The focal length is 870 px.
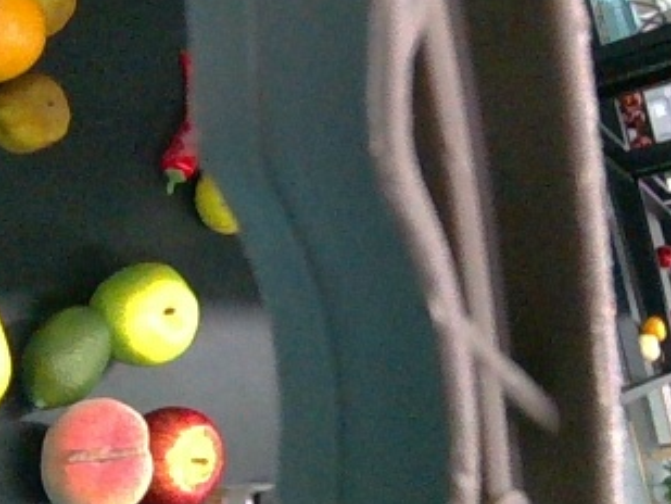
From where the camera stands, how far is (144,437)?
603 mm

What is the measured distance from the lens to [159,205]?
77.0 cm

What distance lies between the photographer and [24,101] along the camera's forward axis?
1.976ft

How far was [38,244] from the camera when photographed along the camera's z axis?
0.637 metres

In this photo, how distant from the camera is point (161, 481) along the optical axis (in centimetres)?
62.9

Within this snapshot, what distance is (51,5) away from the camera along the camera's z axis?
25.44 inches

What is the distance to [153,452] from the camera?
62.7cm

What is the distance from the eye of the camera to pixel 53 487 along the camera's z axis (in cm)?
57.5
